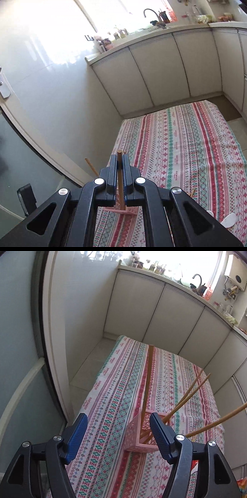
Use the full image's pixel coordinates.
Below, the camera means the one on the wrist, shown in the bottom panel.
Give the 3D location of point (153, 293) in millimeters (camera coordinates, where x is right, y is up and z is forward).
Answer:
(262, 694, 797)

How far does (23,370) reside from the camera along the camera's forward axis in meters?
0.158

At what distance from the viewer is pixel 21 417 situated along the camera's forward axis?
0.538 ft

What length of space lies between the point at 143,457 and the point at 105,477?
0.364 ft

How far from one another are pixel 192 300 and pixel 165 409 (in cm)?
97.7

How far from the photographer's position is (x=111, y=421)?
0.290 m

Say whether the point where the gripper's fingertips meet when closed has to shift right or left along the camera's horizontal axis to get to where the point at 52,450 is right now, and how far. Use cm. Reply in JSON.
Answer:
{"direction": "left", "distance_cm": 4.0}

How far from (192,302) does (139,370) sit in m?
0.874

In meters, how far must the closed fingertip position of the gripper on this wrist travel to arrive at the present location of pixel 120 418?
0.190

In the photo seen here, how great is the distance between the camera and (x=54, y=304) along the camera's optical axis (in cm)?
16.3

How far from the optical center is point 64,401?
373 millimetres

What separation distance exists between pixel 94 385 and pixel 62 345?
0.158 metres

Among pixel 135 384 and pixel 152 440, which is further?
pixel 135 384

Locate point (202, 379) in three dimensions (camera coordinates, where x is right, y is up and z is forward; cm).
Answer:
(47.3, -2.0, 58.7)

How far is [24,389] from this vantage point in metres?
0.157

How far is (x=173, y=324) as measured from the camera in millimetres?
948

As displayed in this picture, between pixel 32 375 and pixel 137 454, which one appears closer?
pixel 32 375

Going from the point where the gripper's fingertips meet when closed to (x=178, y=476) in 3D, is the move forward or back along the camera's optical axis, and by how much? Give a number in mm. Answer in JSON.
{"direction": "back", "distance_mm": 90}

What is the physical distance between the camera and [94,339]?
93.9 cm

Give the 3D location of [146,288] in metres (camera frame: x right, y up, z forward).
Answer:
(0.199, 0.731, 0.781)

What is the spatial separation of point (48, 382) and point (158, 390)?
368 mm

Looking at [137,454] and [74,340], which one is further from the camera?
[74,340]

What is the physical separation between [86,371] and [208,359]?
4.164ft

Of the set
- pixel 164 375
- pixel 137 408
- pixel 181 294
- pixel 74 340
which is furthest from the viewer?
pixel 181 294

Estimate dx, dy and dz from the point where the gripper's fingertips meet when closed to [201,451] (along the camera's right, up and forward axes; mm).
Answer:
(61, -7, -72)

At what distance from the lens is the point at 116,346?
55.4cm

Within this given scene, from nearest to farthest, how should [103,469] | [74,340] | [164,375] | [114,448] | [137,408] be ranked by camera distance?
[103,469]
[114,448]
[137,408]
[164,375]
[74,340]
